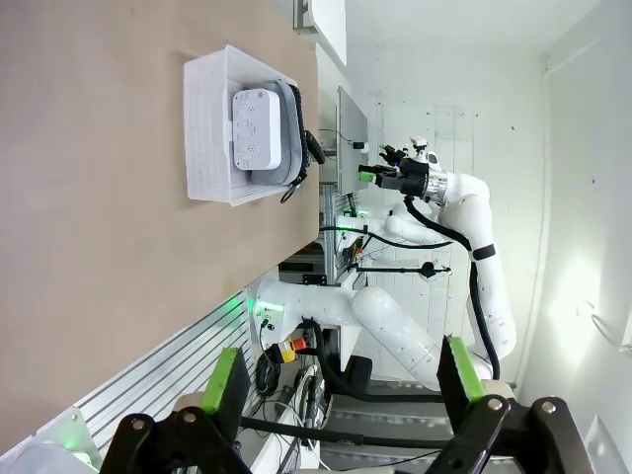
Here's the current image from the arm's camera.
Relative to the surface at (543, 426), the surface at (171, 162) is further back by 0.36 m.
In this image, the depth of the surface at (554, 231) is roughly 2.85 m.
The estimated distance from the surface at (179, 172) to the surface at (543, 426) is 0.47 m.
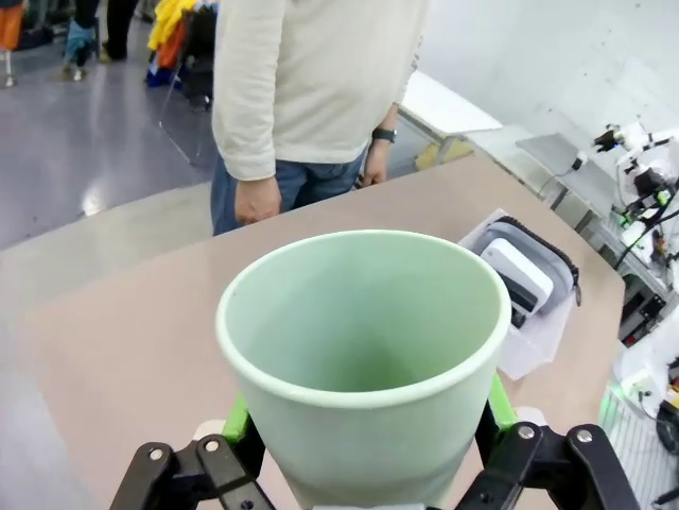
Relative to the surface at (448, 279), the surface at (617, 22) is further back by 1.94 m.
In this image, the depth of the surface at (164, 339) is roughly 0.38 m.
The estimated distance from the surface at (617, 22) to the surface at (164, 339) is 3.56 m.
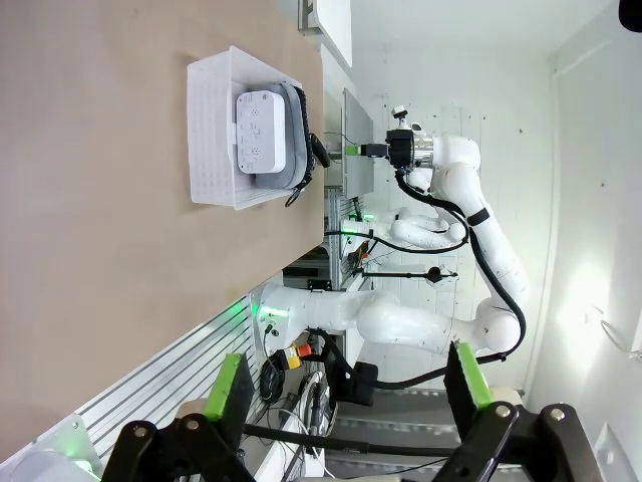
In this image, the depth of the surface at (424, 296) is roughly 3.55 m.
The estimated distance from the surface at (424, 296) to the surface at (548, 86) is 2.42 m.
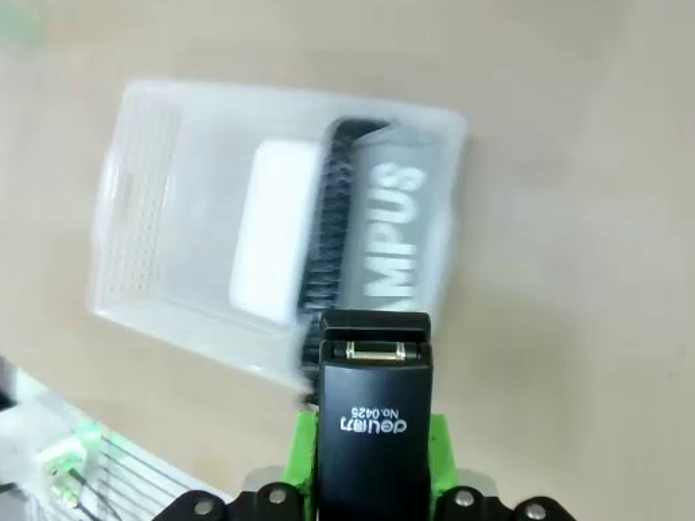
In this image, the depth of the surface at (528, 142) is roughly 0.36 m.
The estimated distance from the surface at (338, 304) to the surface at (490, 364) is 0.15 m.
